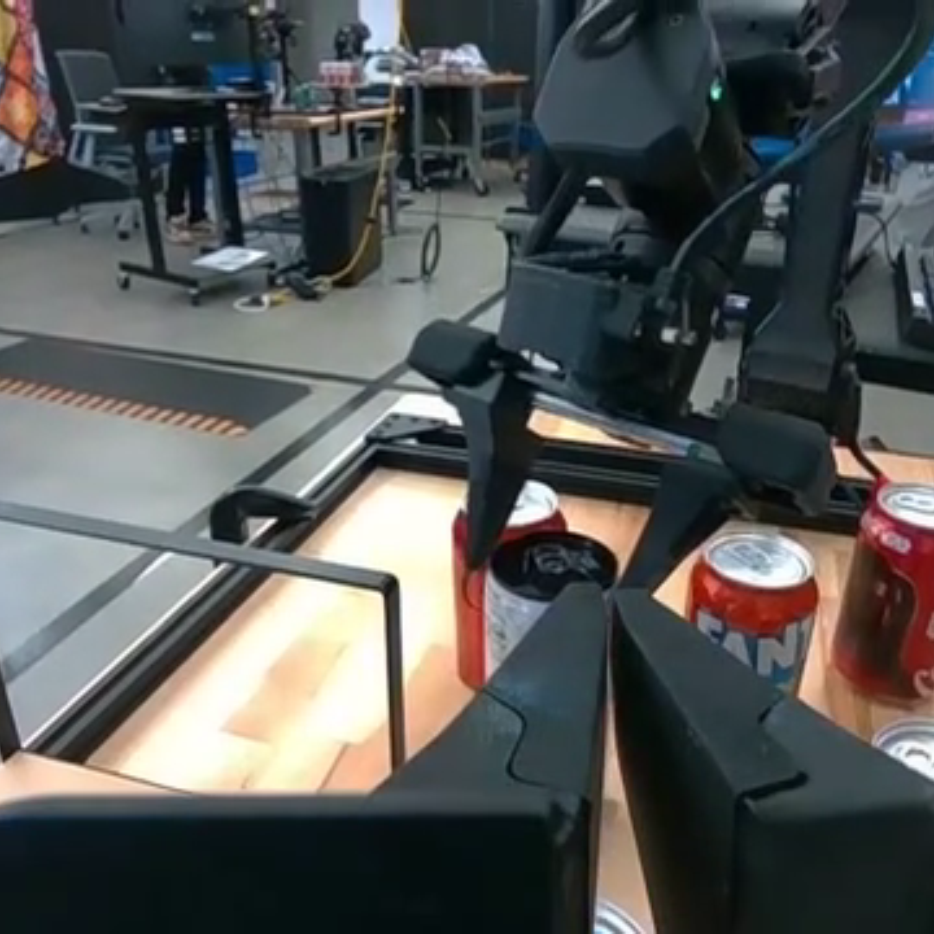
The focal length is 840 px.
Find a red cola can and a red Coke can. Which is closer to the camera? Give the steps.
Red cola can: pixel (919, 527), depth ≈ 45.9 cm
Red Coke can: pixel (751, 605), depth ≈ 40.4 cm
Depths: 40.4 < 45.9
Closer: red Coke can
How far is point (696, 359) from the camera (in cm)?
34.9
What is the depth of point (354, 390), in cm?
315.4
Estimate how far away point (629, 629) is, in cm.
9.0
